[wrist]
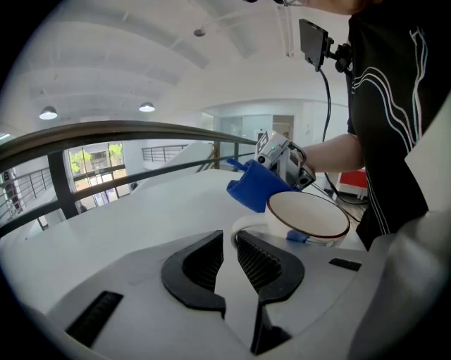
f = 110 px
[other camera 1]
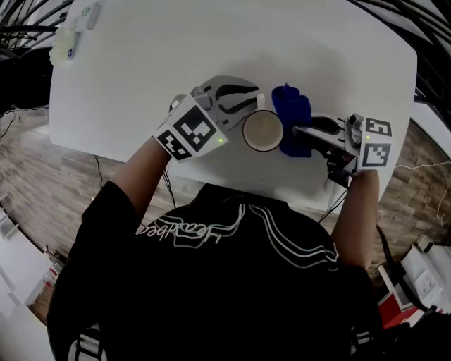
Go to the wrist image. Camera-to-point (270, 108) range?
3.83 m
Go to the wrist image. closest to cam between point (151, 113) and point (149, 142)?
point (151, 113)
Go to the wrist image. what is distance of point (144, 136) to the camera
0.39 m
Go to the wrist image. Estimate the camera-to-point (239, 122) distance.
4.86 m
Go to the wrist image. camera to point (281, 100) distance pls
2.27 m
